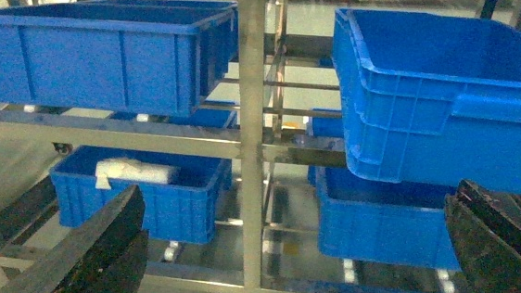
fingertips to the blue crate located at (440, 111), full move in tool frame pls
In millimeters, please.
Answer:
right: 205, down: 170 and forward: 314
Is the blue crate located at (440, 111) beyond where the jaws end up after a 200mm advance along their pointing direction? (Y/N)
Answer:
Y
